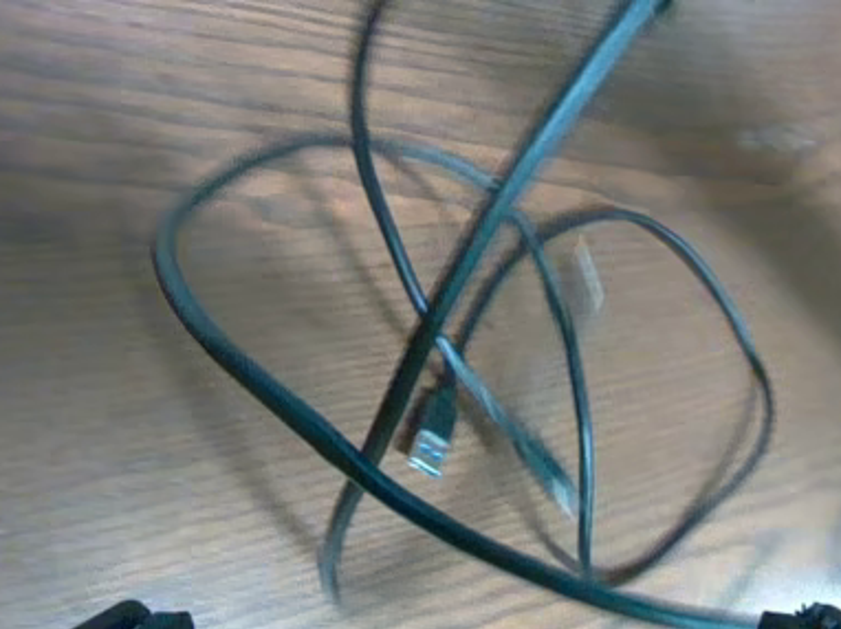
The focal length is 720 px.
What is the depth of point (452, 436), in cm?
28.1
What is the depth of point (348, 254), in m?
0.27
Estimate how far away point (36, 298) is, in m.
0.21
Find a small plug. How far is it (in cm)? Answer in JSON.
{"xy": [437, 421], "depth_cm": 27.9}
